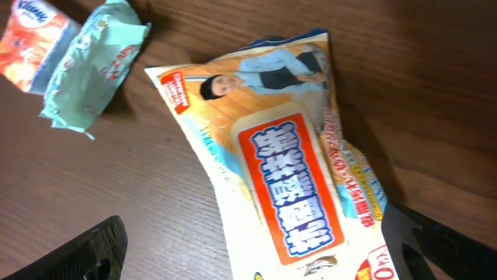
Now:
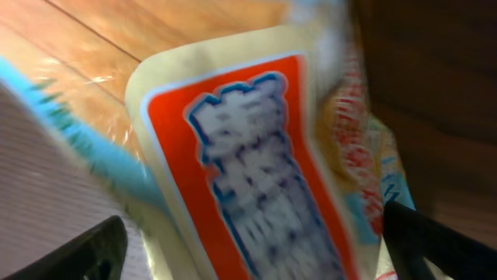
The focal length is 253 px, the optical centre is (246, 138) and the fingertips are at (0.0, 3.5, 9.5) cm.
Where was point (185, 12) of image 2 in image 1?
[250, 103]
